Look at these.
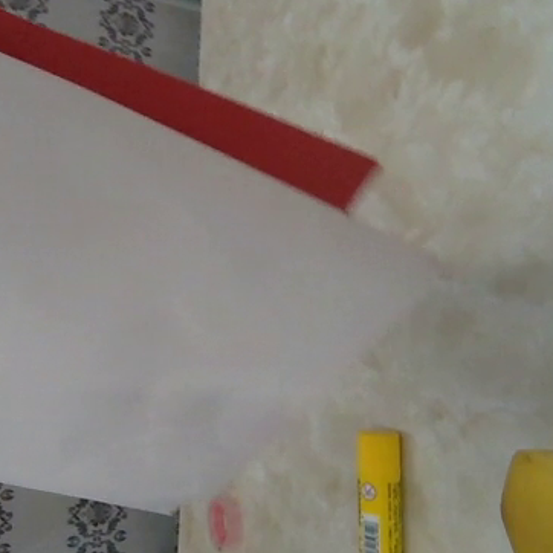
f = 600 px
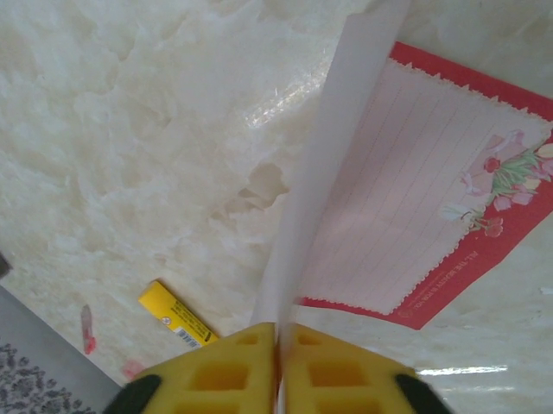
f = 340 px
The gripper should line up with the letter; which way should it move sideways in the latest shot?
Right.
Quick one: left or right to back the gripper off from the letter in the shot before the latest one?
Right.
